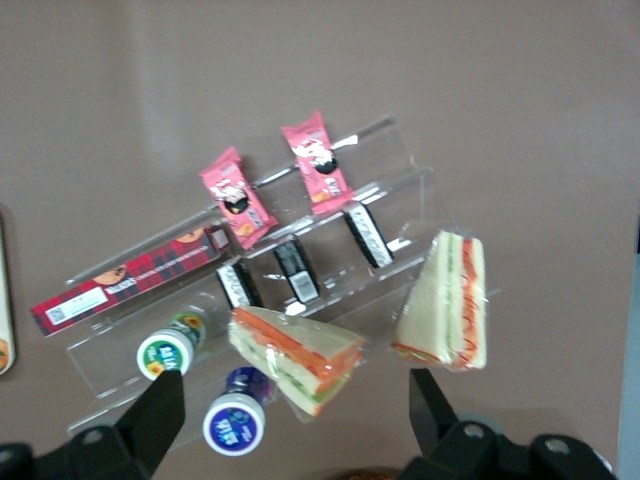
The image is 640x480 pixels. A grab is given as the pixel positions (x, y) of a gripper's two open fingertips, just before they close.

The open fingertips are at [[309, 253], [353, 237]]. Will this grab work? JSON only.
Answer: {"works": false, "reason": "finger_hits_object"}

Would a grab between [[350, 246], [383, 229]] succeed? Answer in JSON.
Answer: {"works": true}

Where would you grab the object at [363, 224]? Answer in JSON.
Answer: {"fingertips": [[346, 243], [383, 223]]}

